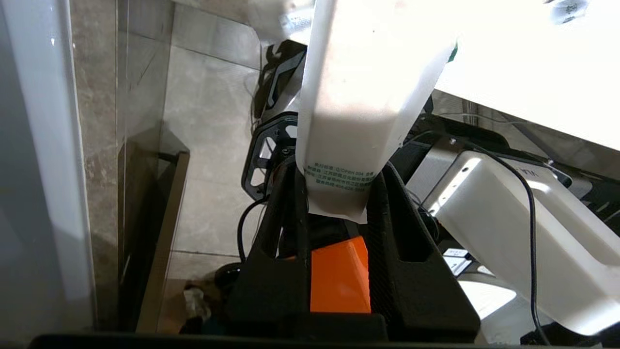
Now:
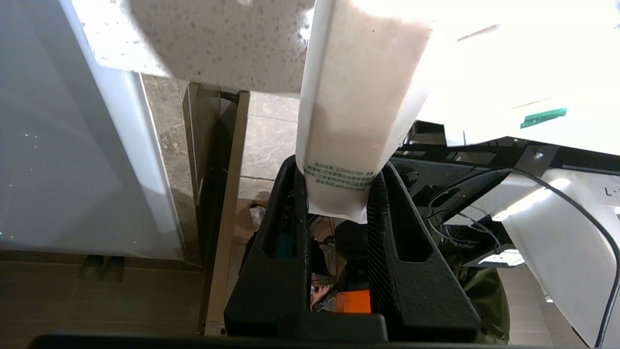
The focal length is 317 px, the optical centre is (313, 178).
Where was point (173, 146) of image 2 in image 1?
[101, 175]
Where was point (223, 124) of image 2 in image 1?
[159, 189]
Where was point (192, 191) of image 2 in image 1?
[117, 240]
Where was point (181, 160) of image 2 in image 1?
[108, 193]
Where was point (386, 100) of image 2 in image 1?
moved
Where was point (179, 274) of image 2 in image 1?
out of view
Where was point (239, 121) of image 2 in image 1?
[177, 181]
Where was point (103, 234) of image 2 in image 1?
out of view
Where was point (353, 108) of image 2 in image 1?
moved
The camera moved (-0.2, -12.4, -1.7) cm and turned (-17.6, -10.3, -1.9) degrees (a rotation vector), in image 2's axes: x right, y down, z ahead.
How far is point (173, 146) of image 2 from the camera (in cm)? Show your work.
Same point in image 1: (101, 175)
Lens distortion: small
Without the rotation = (101, 175) rotated by (17.6, 10.3, 1.9) degrees = (169, 73)
Disparity in y = 73 - 146 = -73 px
Pixels from centre = 73 - 178 = -105 px
Depth = (focal length × move down - pixels from centre × move ahead) / disparity = (317 × (-12.4) - (-105) × (-1.7)) / (-73) = (-3930.8 - 178.5) / (-73) = -4109.3 / (-73) = 56.3 cm
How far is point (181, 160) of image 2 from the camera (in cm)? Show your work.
Same point in image 1: (108, 193)
Lens distortion: small
Without the rotation = (108, 193) rotated by (17.6, 10.3, 1.9) degrees = (177, 91)
Disparity in y = 91 - 160 = -69 px
Pixels from centre = 91 - 178 = -87 px
Depth = (focal length × move down - pixels from centre × move ahead) / disparity = (317 × (-12.4) - (-87) × (-1.7)) / (-69) = (-3930.8 - 147.9) / (-69) = -4078.7 / (-69) = 59.1 cm
